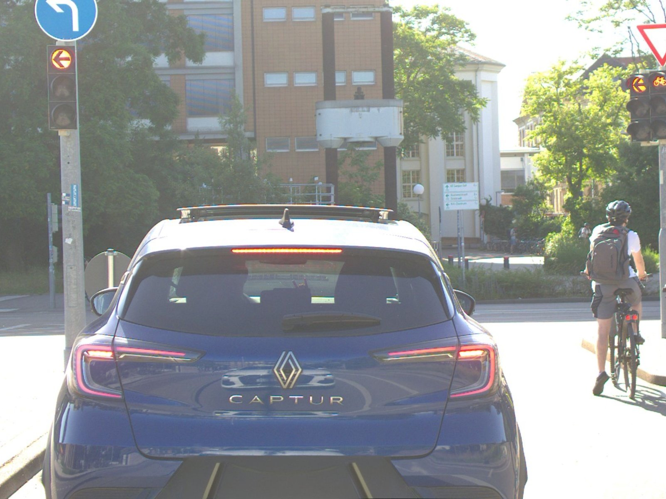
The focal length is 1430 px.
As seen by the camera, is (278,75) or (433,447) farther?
(278,75)

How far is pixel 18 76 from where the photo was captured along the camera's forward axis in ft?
167

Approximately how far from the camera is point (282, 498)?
474 cm

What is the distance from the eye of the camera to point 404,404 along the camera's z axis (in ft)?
16.0

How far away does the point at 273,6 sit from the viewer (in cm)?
7943

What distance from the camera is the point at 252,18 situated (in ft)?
260

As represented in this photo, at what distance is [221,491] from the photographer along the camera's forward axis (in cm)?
487

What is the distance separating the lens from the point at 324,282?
508 centimetres

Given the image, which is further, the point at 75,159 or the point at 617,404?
the point at 75,159

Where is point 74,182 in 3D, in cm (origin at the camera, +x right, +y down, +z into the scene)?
(-960, -248, 5300)

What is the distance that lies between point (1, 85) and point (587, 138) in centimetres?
3513

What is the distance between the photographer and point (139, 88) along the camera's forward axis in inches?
2150

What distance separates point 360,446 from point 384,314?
47cm

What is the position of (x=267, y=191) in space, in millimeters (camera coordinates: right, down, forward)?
(-1891, -1686, 41266)

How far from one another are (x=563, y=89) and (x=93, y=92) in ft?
111

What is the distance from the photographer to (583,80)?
257 feet

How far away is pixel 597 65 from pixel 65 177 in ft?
92.8

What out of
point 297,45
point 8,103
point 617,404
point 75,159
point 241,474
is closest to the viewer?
point 241,474

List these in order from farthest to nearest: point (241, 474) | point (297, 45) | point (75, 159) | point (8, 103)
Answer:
1. point (297, 45)
2. point (75, 159)
3. point (8, 103)
4. point (241, 474)

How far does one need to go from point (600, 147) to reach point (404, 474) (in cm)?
7347

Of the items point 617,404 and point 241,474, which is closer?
point 241,474

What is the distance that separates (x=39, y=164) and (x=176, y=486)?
155 feet

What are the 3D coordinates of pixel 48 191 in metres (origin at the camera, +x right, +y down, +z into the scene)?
(-10.33, -2.07, 51.73)
